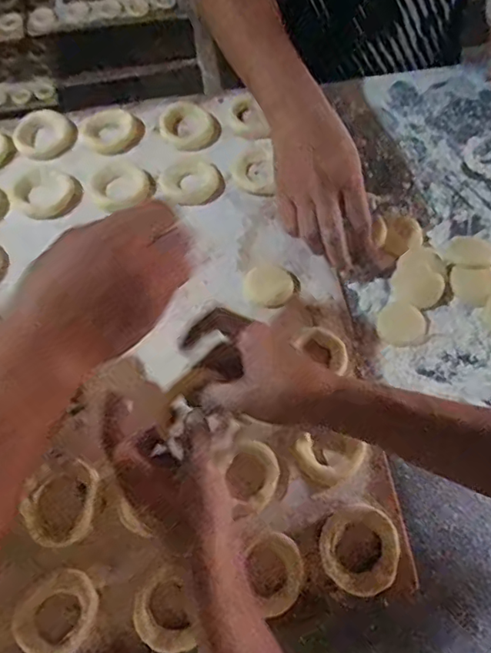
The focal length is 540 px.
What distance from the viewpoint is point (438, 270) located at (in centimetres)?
53.2

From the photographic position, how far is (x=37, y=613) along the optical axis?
41.3cm

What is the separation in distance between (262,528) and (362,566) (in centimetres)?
8.5

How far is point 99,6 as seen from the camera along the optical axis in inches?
61.14

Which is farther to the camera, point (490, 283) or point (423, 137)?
point (423, 137)

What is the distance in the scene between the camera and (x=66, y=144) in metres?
0.638

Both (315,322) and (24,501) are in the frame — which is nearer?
(24,501)

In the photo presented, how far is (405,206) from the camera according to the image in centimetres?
58.2

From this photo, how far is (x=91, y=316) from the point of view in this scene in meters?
0.383

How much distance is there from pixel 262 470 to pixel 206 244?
25.0 cm

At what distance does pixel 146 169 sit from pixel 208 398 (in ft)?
1.054

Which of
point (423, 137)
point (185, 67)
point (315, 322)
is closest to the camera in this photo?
point (315, 322)

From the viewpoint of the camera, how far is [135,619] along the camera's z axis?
40.3 cm

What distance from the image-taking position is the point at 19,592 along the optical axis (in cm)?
41.9

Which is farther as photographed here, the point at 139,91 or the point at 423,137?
the point at 139,91

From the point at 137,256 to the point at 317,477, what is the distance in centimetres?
22.8

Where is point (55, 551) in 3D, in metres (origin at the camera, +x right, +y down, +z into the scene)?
(-0.152, 0.182, 0.434)

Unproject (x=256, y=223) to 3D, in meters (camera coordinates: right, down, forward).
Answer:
(0.013, -0.107, 0.580)

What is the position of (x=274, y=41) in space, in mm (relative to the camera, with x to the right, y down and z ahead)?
(29, -265, 528)

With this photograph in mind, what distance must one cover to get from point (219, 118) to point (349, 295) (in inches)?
10.46

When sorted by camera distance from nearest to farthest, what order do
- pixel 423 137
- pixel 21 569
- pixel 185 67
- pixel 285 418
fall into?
pixel 285 418
pixel 21 569
pixel 423 137
pixel 185 67

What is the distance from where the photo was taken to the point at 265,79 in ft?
1.735

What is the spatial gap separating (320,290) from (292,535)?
0.235m
